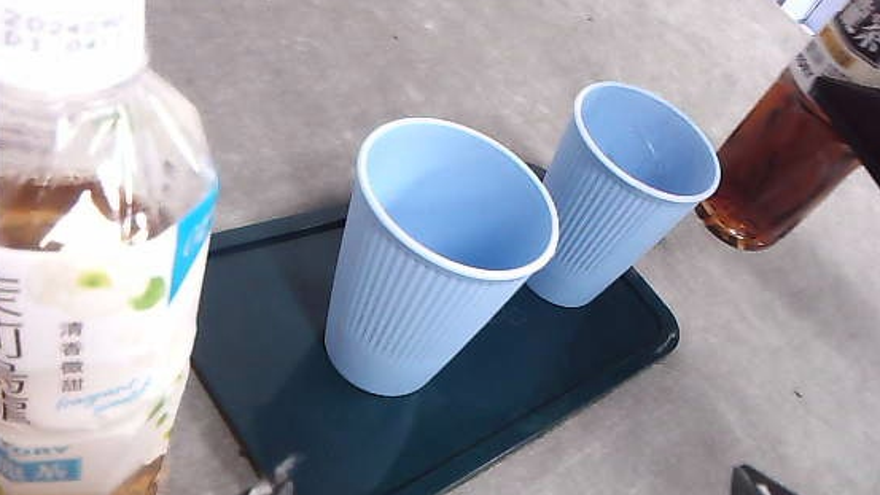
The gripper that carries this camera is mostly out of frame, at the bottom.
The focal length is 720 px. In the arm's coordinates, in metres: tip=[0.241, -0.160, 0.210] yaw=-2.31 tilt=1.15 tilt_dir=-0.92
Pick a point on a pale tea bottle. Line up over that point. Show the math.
Pale tea bottle: at (80, 253)
Spot straight below the gripper: below the picture
Gap right in the picture ≈ -0.084 m
Gap up in the picture ≈ 0.043 m
Picture right, in the arm's axes = (cos(yaw), sin(yaw)) = (cos(-2.31), sin(-2.31)) = (-0.674, -0.739)
Picture up, in the arm's axes = (-sin(yaw), cos(yaw)) = (0.739, -0.674)
Move = gap right × picture right + gap up × picture up = -0.084 × (-0.674, -0.739) + 0.043 × (0.739, -0.674) = (0.088, 0.033) m
Goal = tip + move = (0.241, -0.160) + (0.088, 0.033) = (0.329, -0.127) m
Length of the move = √(0.088² + 0.033²) = 0.094 m
Lined up before moving (within 0.02 m)? 0.094 ≥ 0.02, so no
